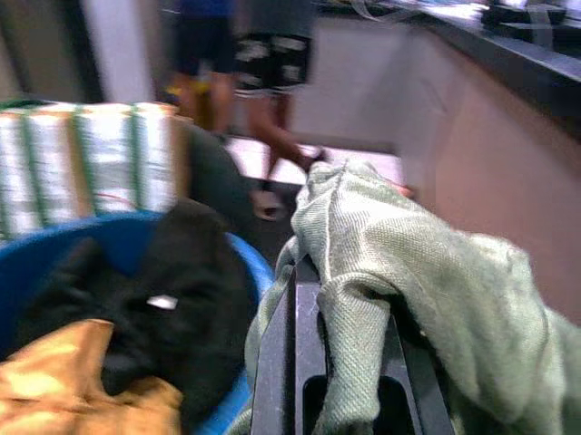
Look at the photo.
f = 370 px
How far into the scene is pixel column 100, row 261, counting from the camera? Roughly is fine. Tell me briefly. Depth: 40 centimeters.
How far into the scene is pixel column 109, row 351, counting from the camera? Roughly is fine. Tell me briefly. Depth: 33 centimeters.
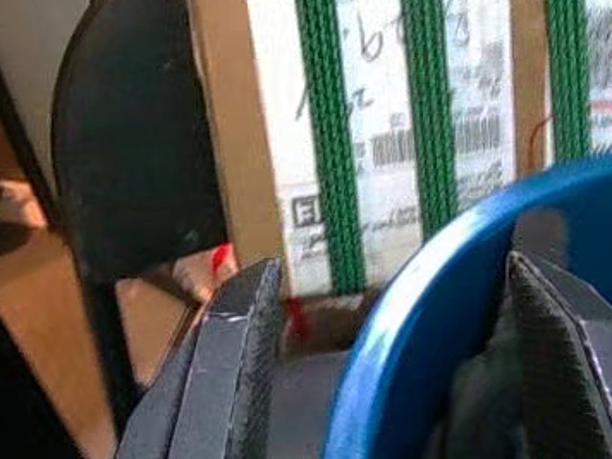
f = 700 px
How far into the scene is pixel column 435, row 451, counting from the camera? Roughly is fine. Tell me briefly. Depth: 25 centimeters.
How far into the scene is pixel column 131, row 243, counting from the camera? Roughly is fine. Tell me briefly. Depth: 37 centimeters.
